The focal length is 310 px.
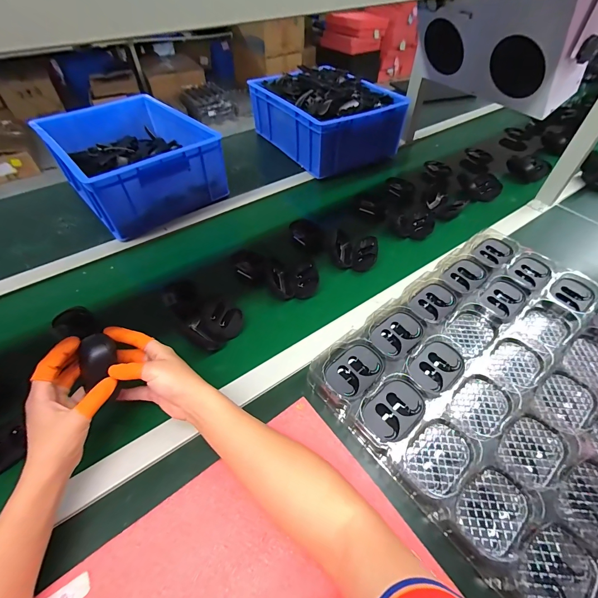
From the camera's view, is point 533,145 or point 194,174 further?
point 533,145

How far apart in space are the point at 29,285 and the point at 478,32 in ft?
3.198

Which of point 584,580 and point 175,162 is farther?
point 175,162

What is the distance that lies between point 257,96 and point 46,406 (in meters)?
0.909

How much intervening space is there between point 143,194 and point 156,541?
0.589 m

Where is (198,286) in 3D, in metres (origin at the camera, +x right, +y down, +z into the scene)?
(-0.187, -0.023, 0.580)

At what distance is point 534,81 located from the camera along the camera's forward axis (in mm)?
562

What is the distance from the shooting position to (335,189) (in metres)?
0.886

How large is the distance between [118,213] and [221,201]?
235mm

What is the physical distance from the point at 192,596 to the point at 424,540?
25.8 cm

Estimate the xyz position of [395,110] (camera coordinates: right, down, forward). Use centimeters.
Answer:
(24.9, -48.8, 80.7)

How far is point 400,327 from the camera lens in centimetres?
49.4

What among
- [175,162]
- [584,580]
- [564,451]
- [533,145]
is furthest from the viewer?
[533,145]

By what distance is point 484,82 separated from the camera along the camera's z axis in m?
0.638

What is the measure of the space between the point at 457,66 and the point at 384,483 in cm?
82.1

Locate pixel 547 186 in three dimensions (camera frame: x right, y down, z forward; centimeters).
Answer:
(58.2, -26.5, 73.0)

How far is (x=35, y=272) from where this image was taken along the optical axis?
60.4 centimetres

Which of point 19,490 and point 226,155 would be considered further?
point 226,155

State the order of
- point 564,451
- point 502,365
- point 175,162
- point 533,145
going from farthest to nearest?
point 533,145 → point 175,162 → point 502,365 → point 564,451

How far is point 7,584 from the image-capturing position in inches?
11.61

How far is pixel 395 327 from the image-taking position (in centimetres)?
49.4

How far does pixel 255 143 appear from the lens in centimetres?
104.5

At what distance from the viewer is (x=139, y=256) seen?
665mm
